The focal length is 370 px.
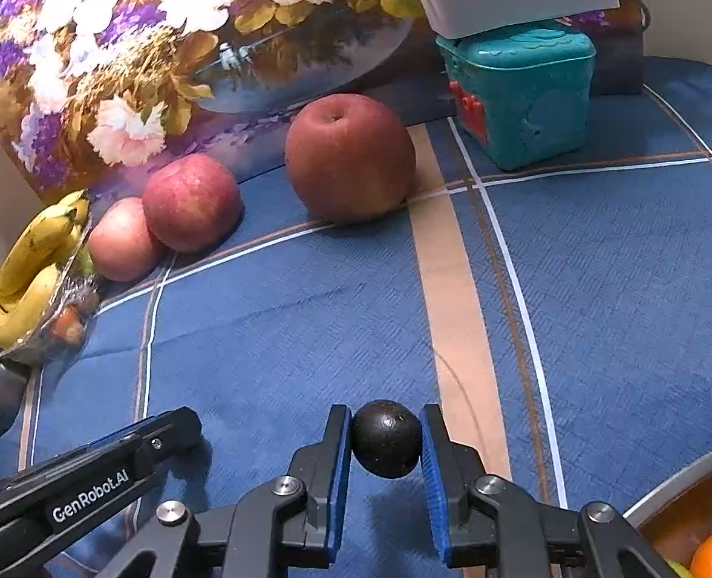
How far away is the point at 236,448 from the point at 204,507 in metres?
0.040

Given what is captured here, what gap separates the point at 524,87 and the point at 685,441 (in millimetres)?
191

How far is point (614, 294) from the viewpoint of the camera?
14.9 cm

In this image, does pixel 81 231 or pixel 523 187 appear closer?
pixel 523 187

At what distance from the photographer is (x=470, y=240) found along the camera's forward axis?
191mm

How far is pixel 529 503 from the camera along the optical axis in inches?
2.53

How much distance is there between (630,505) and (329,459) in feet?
0.418

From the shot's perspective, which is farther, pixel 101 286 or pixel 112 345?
pixel 101 286

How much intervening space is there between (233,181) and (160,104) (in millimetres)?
98

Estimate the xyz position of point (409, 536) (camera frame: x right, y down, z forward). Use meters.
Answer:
(0.021, 0.102, 0.127)

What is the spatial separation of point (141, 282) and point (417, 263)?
0.755ft

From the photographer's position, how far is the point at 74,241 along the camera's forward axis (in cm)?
26.6

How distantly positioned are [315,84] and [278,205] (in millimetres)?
95

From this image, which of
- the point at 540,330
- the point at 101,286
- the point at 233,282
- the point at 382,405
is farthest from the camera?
the point at 101,286

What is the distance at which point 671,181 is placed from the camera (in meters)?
0.167

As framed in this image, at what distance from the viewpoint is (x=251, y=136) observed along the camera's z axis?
27.0 cm

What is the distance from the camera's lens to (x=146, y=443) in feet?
0.453

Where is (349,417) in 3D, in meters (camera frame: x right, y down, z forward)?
(-0.002, 0.040, 0.111)

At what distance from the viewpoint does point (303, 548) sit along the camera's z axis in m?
0.060

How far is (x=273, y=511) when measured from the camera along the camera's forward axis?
0.066 meters

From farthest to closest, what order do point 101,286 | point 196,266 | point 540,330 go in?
point 101,286 > point 196,266 > point 540,330

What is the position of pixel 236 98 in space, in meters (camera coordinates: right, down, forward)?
(-0.092, -0.146, 0.245)

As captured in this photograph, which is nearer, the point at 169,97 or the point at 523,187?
the point at 523,187
